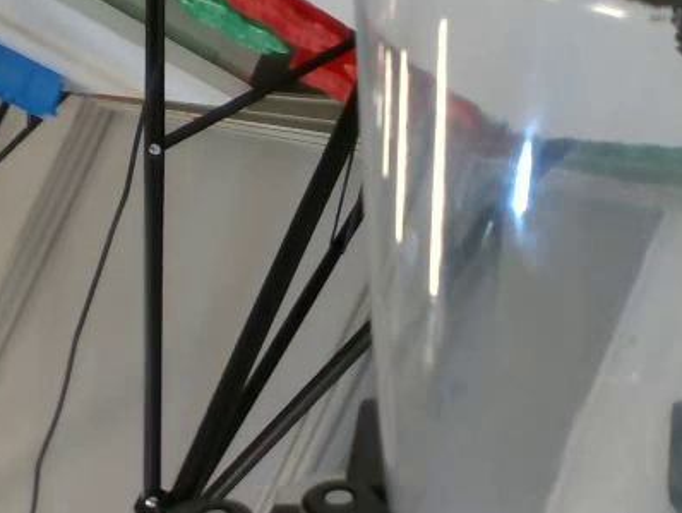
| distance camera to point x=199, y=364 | 1.67 m |
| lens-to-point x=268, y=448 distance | 0.84 m |
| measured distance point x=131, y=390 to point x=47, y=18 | 0.81 m |
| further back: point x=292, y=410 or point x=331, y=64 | point x=331, y=64 |
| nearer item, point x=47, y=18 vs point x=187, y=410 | point x=47, y=18 |
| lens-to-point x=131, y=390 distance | 1.93 m |
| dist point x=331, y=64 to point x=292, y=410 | 0.45 m |
